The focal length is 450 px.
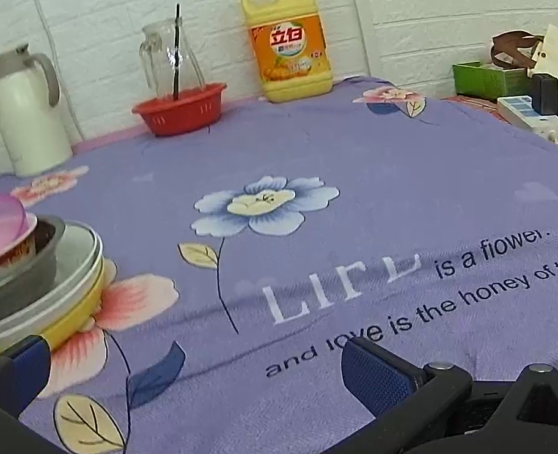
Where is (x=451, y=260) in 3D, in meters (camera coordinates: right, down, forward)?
(0.112, 0.021, 0.279)

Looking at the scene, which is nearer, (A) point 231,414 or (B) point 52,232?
(A) point 231,414

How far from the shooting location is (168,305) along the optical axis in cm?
30.3

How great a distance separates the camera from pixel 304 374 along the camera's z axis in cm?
22.3

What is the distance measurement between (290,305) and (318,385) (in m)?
0.071

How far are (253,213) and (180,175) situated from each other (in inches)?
7.43

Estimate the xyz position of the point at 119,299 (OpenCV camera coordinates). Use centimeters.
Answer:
(-11.7, 5.4, 32.1)

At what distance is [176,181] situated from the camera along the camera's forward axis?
54.9cm

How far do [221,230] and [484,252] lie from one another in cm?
22.1

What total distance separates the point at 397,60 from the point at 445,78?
140mm

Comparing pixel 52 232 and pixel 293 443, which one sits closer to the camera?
pixel 293 443

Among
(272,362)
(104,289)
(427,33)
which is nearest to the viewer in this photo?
(272,362)

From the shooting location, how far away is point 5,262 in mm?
267

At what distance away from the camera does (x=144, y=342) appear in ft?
0.878

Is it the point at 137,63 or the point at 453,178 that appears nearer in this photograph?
the point at 453,178

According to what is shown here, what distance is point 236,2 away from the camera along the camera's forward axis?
2.900 feet

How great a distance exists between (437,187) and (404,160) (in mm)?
81

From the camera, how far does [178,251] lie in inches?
14.80

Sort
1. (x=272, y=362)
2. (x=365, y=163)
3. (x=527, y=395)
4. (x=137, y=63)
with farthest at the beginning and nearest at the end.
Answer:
(x=137, y=63), (x=365, y=163), (x=272, y=362), (x=527, y=395)

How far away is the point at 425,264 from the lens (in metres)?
0.279

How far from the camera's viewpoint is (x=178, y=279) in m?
0.335

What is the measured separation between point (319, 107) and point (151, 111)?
29.4 cm

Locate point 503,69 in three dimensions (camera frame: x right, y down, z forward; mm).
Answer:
(506, -335, 873)
